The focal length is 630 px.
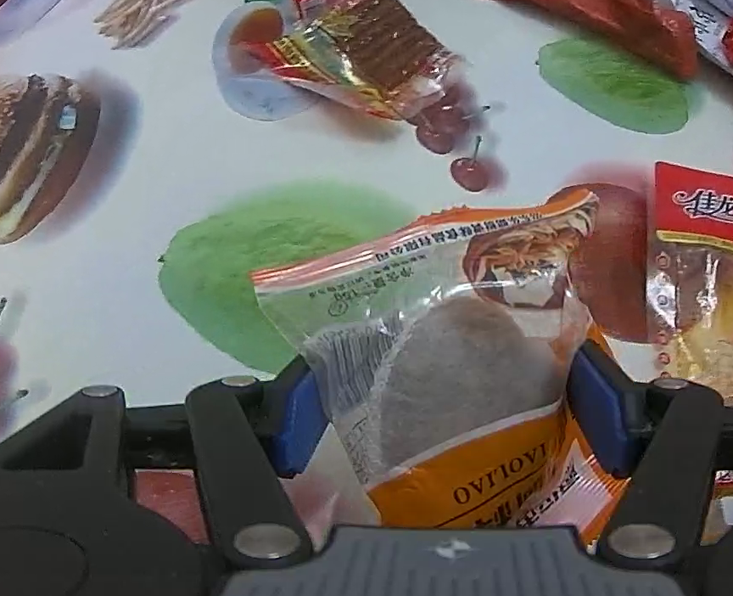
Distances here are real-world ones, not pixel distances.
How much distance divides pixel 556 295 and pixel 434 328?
29 millimetres

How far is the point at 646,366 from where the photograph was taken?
0.767ft

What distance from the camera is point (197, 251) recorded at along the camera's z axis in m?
0.235

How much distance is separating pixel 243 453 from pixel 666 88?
0.333m

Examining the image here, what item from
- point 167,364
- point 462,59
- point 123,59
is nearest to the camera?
point 167,364

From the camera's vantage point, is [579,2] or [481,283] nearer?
[481,283]

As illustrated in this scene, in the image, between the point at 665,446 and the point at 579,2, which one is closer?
the point at 665,446

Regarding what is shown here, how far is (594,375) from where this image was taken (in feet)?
0.399

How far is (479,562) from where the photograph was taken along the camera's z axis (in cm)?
6.1

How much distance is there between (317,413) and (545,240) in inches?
2.55

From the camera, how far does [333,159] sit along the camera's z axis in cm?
26.7

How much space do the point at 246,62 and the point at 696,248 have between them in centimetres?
22.6

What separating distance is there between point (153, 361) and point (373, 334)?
111 millimetres

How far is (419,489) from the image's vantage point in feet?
0.439

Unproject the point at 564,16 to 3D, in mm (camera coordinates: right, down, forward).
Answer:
(114, -164, 333)

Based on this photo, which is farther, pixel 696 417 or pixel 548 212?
pixel 548 212

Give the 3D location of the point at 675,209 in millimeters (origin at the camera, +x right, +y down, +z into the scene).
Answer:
(137, -37, 257)

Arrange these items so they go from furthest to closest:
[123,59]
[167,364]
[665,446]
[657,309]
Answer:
[123,59] → [657,309] → [167,364] → [665,446]

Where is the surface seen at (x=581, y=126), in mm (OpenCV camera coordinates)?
(108, -85, 298)

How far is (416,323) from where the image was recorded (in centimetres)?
13.1

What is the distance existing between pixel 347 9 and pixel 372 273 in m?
0.214

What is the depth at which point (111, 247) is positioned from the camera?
23.0 cm

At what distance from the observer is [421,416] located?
5.19 inches
